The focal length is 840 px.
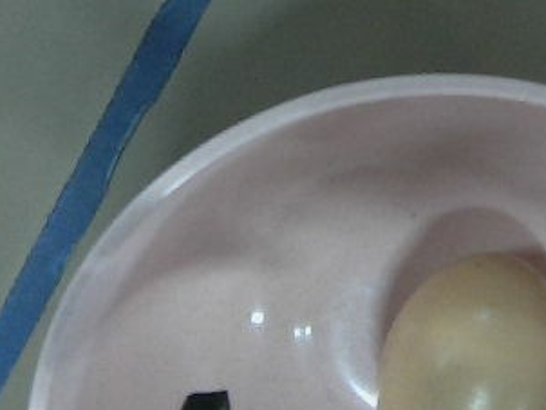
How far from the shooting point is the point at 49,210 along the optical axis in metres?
0.220

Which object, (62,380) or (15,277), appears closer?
(62,380)

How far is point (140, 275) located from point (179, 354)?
23mm

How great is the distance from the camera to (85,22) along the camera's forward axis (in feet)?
0.675

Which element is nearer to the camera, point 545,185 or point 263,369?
point 545,185

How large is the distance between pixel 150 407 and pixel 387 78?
0.090 metres

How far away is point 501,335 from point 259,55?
0.086 meters

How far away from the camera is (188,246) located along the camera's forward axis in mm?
191

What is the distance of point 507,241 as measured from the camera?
0.198 meters

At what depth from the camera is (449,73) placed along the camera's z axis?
0.195m

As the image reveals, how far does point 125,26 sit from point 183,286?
6.4 centimetres

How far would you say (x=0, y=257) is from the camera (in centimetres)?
22.6

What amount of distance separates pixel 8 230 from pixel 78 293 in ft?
0.153

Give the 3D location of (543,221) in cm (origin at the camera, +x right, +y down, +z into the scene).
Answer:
(6.4, 0.4, 19.4)

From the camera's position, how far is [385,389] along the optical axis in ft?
0.645

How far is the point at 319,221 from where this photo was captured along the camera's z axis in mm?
199

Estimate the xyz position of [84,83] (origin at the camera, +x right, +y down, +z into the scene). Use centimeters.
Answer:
(-4.6, -3.0, 21.0)

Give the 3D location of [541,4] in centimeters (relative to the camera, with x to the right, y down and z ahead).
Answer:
(6.3, -4.7, 18.7)

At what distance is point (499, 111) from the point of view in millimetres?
175

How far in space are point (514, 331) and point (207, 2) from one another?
0.341 feet
